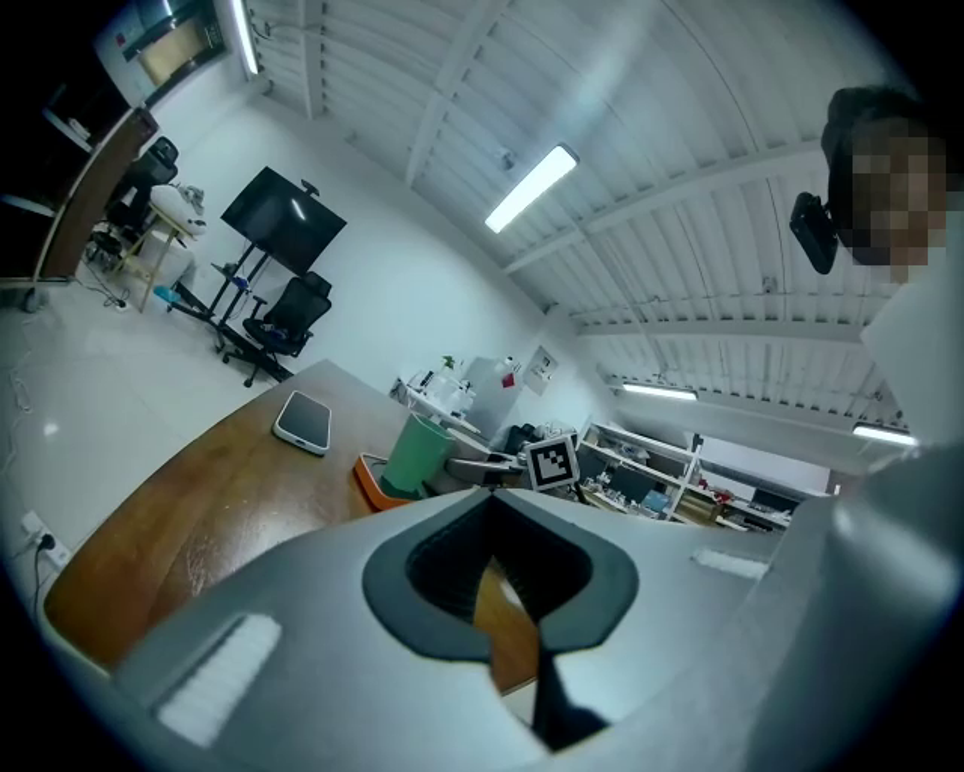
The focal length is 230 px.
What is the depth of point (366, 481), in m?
0.25
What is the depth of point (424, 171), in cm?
224.4
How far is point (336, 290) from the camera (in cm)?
222.2
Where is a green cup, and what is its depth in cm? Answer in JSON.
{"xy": [424, 447], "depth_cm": 27.4}
